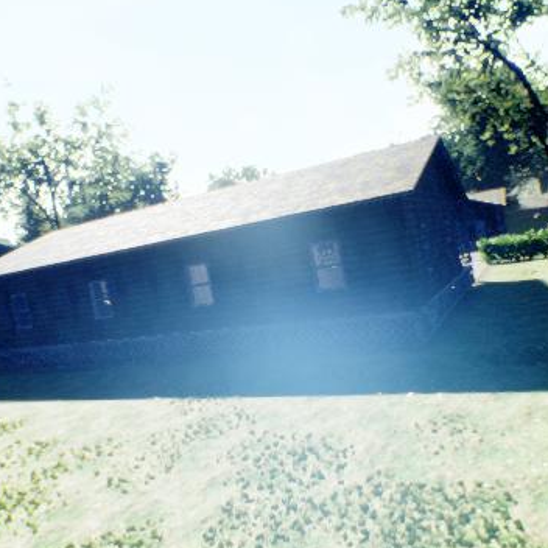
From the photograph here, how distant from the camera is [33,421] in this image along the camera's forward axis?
13.8 m

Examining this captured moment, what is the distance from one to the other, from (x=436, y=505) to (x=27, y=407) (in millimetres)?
13743

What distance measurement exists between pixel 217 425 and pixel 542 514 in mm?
6654

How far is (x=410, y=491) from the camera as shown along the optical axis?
21.4ft

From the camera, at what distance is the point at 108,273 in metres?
20.0

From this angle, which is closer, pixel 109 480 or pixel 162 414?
pixel 109 480

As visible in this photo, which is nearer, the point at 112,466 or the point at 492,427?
the point at 492,427

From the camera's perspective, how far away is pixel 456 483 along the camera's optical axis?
6571 mm

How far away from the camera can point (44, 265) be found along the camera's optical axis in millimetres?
19761

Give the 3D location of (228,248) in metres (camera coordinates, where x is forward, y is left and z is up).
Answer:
(17.32, 1.59, 0.88)

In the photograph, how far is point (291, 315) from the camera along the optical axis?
54.1 ft

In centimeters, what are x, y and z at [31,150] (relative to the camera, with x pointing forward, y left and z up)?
(4771, 2291, 1169)

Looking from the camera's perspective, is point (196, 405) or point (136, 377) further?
point (136, 377)

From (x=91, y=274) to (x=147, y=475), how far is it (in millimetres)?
13466

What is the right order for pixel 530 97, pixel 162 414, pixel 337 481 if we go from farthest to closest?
pixel 530 97 > pixel 162 414 > pixel 337 481

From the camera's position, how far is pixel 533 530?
5.37m

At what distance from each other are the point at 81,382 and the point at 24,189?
1749 inches

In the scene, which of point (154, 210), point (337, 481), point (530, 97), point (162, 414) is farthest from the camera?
point (530, 97)

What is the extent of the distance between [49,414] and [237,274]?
7176 mm

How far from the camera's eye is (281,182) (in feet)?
65.2

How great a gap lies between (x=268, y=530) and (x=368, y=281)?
32.2 feet

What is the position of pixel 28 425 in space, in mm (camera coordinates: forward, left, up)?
(13421, 6575, -4081)

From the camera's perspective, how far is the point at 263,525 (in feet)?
21.0
